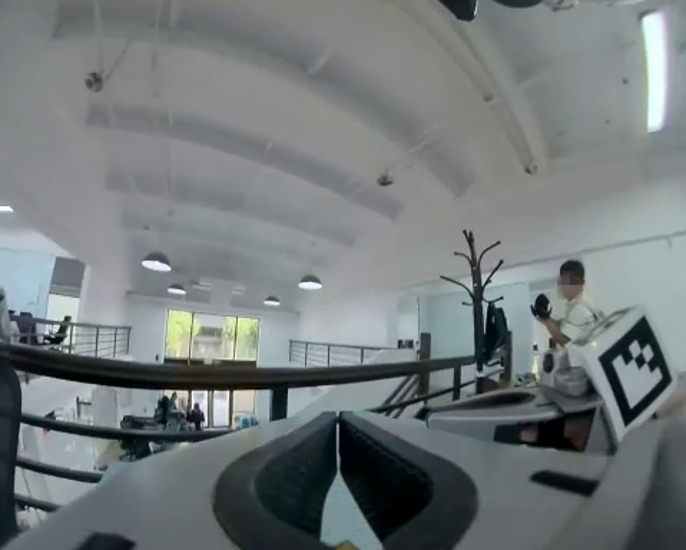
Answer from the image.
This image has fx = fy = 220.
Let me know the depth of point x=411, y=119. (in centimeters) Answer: The estimated depth of point x=411, y=119 from the camera is 237.2 centimeters.
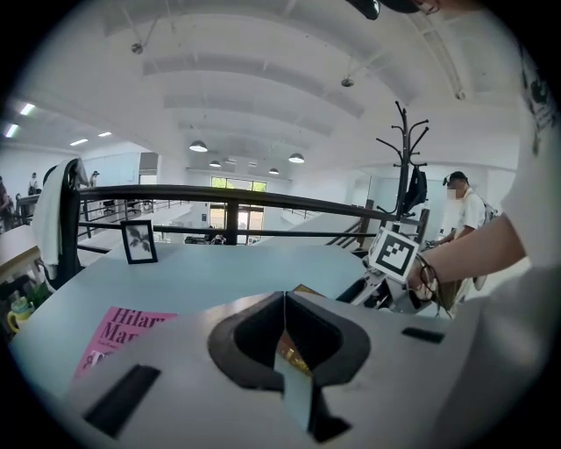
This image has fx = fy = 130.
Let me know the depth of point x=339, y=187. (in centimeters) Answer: The estimated depth of point x=339, y=187 from the camera is 412.0 centimeters.
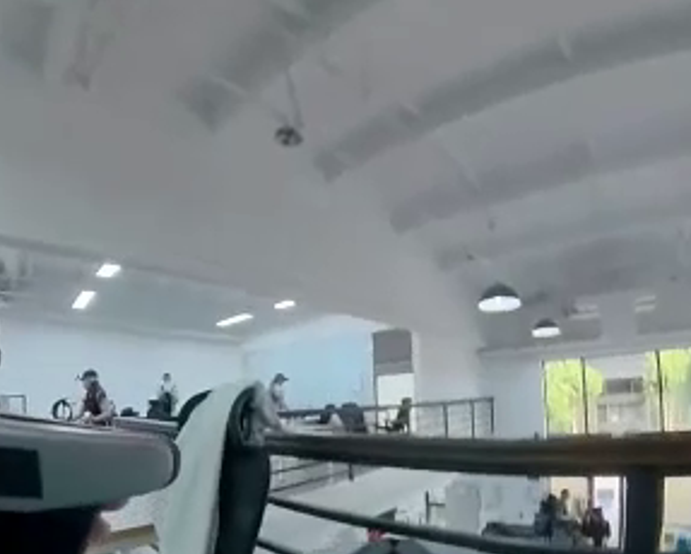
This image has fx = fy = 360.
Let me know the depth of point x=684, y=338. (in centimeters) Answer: The estimated depth of point x=684, y=338 from the camera is 438.0 centimeters.
